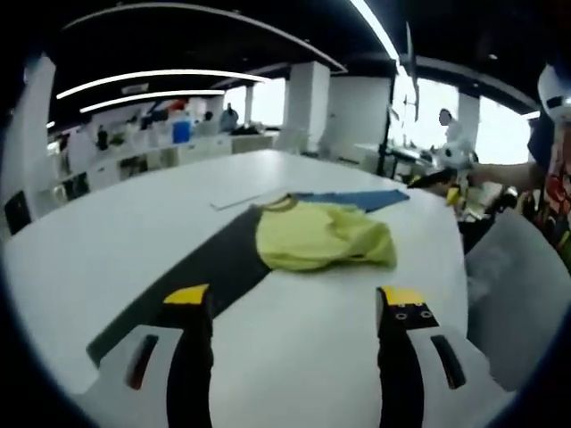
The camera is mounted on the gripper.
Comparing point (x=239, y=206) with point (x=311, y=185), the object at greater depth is point (x=311, y=185).
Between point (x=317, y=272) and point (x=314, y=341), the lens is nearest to point (x=314, y=341).
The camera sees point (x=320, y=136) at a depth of 461 cm.
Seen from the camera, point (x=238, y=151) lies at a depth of 264 cm.
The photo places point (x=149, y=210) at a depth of 41 cm.
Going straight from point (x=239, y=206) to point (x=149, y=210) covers 26 cm.
